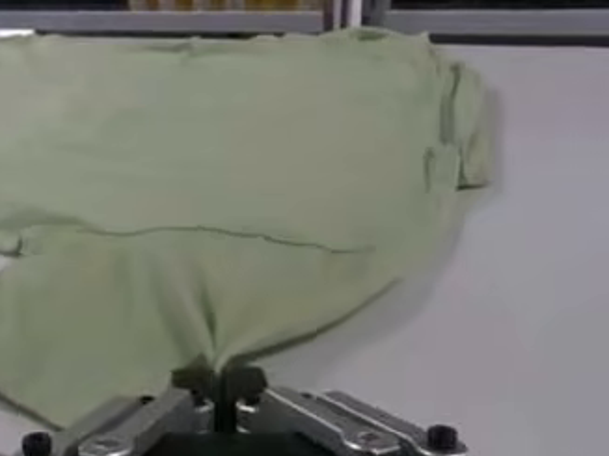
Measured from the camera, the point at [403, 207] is 0.357m away.
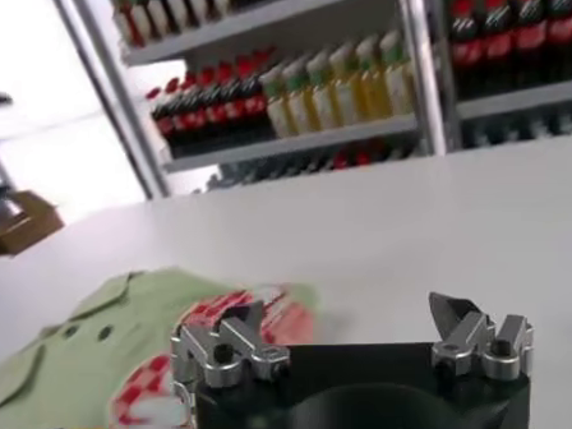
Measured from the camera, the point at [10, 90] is 2.594m away.
